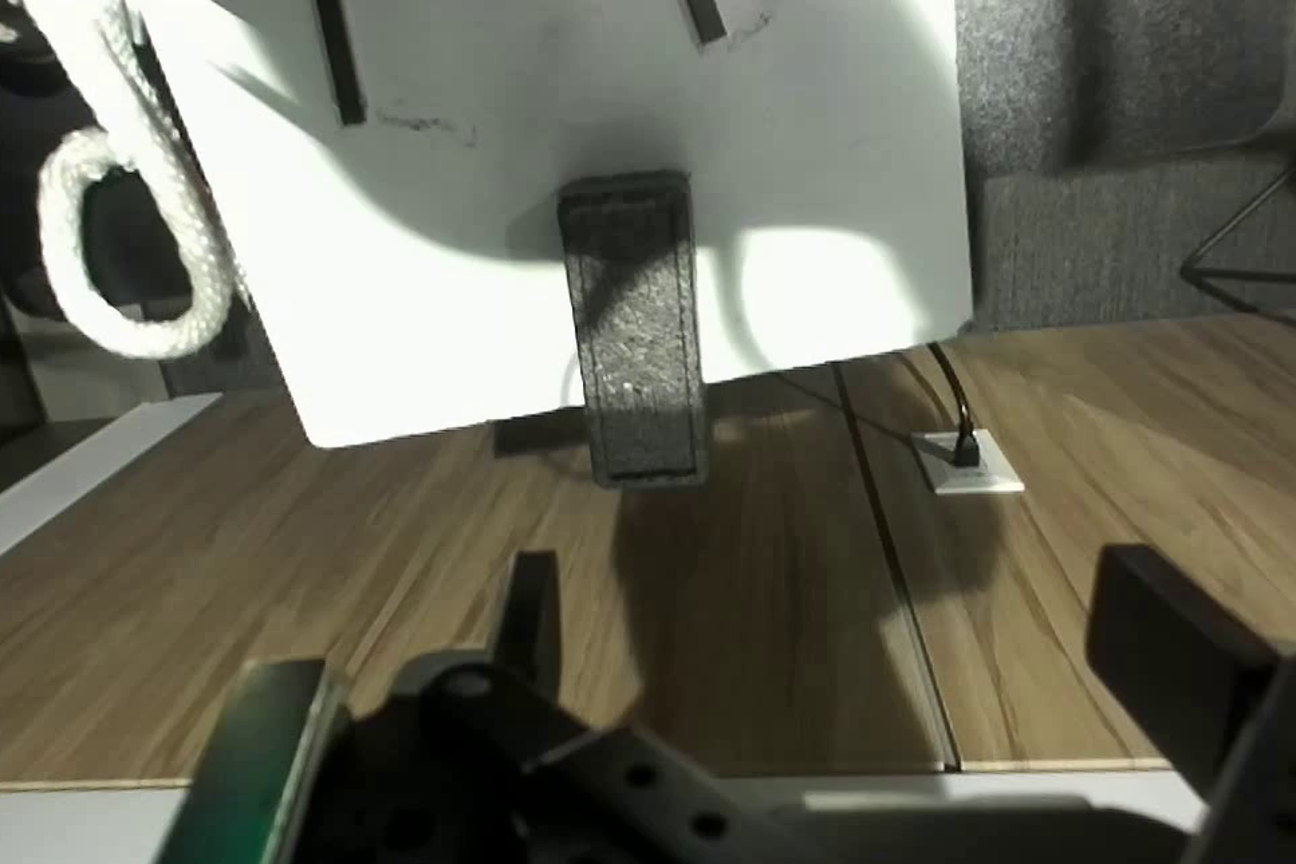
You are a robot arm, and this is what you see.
On a slide of this picture viewed from its printed side, which way from the white socket is the dark grey block at [641, 347], left or right? Return JSON. -> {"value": "left"}
If a bug swapped left and right in a detector, which object would it wrongly call the left one, the dark grey block at [641, 347] or the white socket? Return JSON. -> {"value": "the white socket"}
Scanning the photo from top to bottom, which of the white socket or the dark grey block at [641, 347] would you reach first? Return JSON. -> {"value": "the dark grey block"}
Suppose one were moved onto the camera's line of sight to the other, both keeping their distances. Which of the white socket or the dark grey block at [641, 347] would do the blocking? Return JSON. -> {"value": "the dark grey block"}
